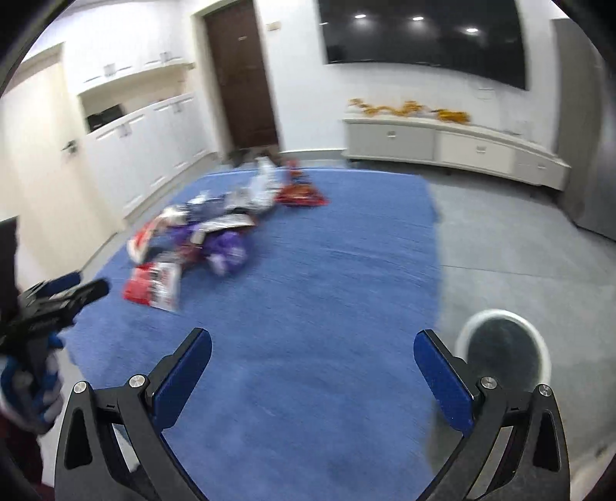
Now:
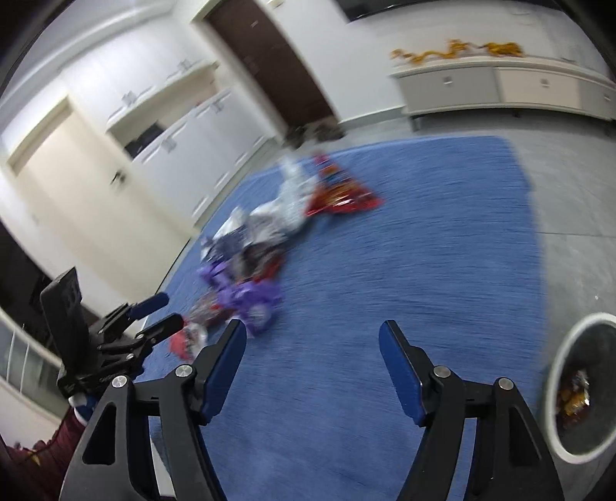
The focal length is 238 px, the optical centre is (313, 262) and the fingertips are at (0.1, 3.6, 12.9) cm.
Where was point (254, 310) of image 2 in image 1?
[234, 251]
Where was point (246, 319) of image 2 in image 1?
[225, 256]
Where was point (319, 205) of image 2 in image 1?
[283, 195]
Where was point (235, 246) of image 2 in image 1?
[215, 209]
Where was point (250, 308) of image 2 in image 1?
[231, 248]
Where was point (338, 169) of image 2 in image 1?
[302, 174]
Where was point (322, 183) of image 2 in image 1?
[287, 181]
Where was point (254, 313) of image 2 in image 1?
[233, 253]
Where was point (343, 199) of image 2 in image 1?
[303, 195]
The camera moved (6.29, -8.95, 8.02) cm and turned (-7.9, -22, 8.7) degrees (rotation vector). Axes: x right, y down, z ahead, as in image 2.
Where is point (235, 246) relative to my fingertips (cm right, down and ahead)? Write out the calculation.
Same point in image 1: (215, 209)
Lens distortion: too large to triangulate
Depth by eye ~ 28.3 cm
Right of the camera ~ -9.7 cm
Down from the camera ~ -1.9 cm
From the fingertips = (right, down, depth) - fingertips = (-9.7, -1.9, 28.3) - (0.1, 3.6, 12.9) = (-9.8, -5.5, 15.4) cm
Between the fingers? no
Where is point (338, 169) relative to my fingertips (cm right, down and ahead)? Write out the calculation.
Same point in image 1: (302, 174)
Lens distortion: too large to triangulate
Depth by eye ~ 27.2 cm
Right of the camera ~ 3.1 cm
Down from the camera ~ -11.2 cm
From the fingertips = (right, down, depth) - fingertips = (3.1, -11.2, 27.2) - (0.1, 3.6, 12.9) = (3.0, -14.8, 14.3) cm
Between the fingers? no
